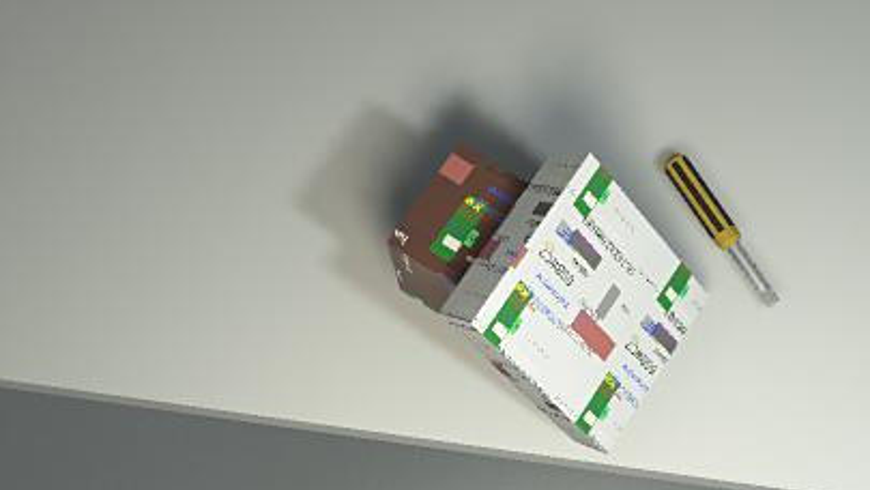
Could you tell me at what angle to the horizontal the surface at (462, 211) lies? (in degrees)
0
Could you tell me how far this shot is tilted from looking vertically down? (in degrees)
21
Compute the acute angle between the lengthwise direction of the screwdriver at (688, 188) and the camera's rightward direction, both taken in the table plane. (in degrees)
60
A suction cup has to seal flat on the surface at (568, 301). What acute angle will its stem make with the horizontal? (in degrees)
43
